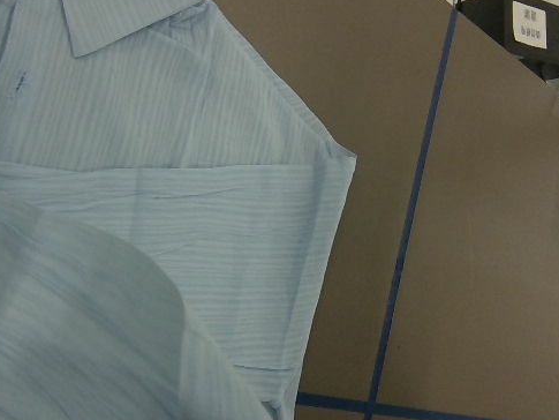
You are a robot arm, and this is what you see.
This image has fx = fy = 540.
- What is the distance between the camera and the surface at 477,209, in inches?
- Roughly 23.1 in from the viewpoint.
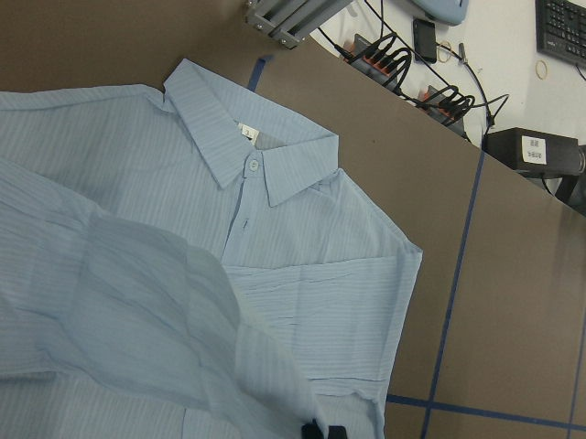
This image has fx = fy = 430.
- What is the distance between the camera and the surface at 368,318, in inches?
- Roughly 21.8 in from the viewpoint.
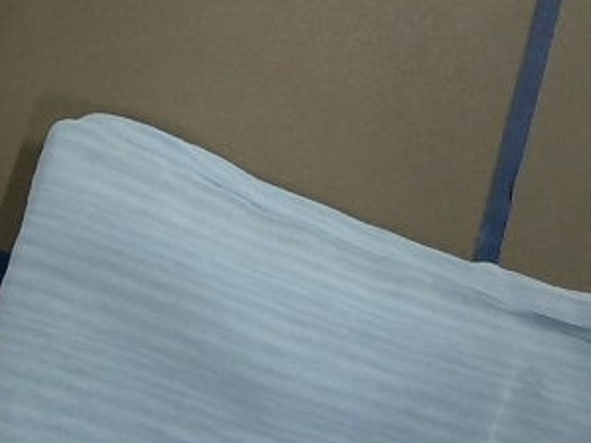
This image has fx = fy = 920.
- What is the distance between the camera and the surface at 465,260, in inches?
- Roughly 12.6 in from the viewpoint.
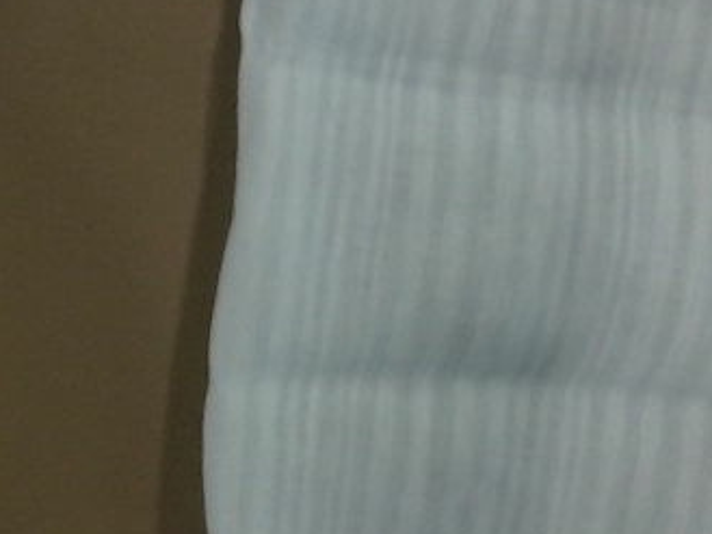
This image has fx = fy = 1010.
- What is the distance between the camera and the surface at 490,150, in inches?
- Roughly 5.7 in from the viewpoint.
